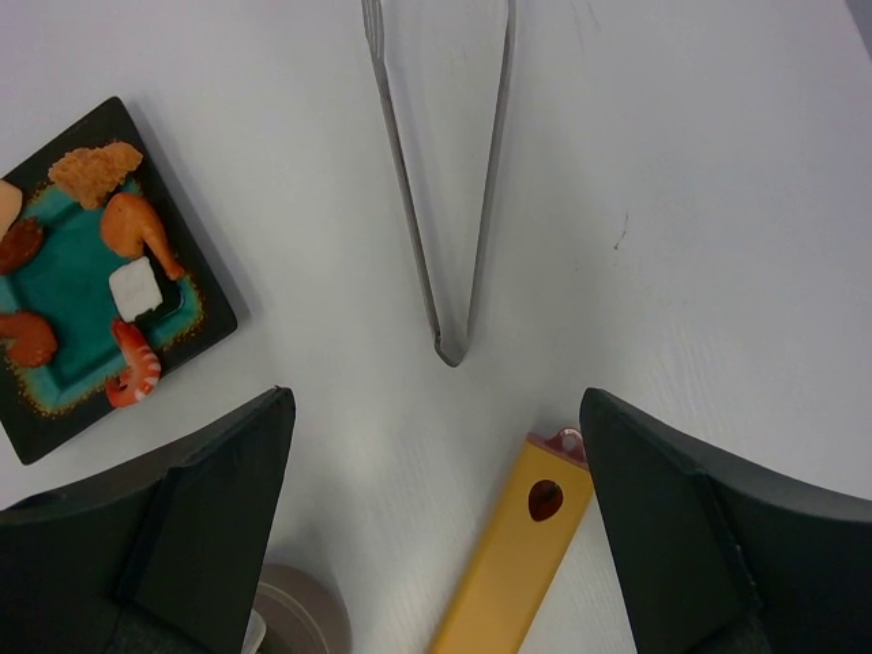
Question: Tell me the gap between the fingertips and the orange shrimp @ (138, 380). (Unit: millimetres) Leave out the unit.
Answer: 304

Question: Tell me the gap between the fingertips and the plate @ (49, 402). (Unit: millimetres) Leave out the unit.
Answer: 399

